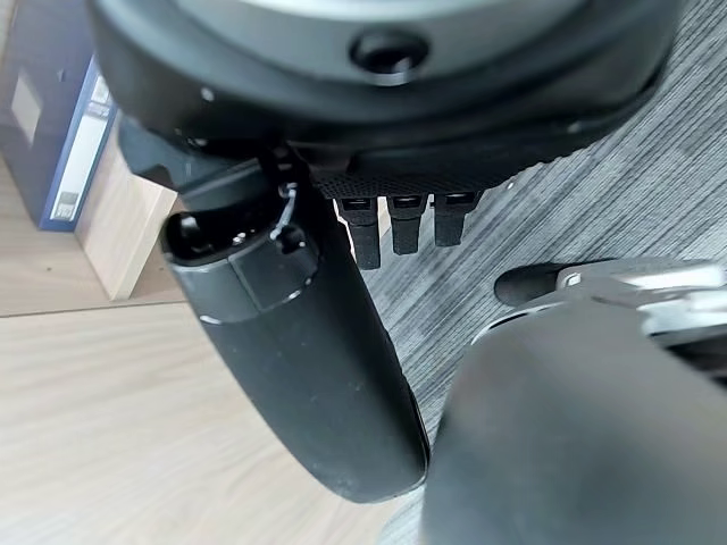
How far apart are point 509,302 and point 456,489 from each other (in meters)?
0.544

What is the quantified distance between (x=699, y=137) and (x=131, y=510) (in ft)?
2.567

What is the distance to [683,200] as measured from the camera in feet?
1.532

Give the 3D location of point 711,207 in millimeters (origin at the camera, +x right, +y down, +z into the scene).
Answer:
(465, -102, 452)

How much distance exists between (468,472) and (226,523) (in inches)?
15.76

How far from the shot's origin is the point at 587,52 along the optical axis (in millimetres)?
40

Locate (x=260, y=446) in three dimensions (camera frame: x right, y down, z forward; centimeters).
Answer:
(-12.4, 20.1, 42.6)

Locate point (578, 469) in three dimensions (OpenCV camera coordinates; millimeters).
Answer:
(25, 22, 40)

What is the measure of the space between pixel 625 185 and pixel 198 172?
61.3cm

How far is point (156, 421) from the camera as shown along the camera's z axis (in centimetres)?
35.6

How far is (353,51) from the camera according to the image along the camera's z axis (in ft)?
0.132

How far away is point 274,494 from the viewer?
41.2 cm

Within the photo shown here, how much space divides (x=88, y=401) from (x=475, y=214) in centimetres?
57.6

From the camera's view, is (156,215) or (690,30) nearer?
(156,215)

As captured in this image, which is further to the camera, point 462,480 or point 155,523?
point 155,523

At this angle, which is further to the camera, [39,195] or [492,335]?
[39,195]

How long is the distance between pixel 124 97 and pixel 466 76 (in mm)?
47

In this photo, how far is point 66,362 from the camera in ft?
1.065

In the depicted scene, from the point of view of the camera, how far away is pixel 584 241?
20.60 inches

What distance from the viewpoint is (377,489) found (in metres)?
0.085

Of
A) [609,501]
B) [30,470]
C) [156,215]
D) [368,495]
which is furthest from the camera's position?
[156,215]

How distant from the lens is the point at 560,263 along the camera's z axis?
53.7cm

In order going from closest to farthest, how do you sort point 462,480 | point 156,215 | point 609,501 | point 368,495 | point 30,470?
point 609,501, point 462,480, point 368,495, point 30,470, point 156,215
